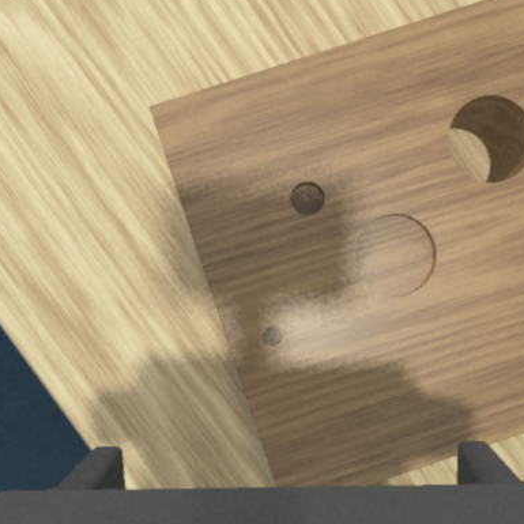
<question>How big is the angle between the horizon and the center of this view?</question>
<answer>Approximately 87°</answer>
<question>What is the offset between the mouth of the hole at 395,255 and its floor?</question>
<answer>Approximately 0.6 cm</answer>
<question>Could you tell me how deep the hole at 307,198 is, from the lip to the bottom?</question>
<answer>Approximately 1.0 cm</answer>
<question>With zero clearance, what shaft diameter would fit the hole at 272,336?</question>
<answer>Approximately 0.9 cm</answer>
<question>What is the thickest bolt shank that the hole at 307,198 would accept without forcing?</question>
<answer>Approximately 1.7 cm</answer>
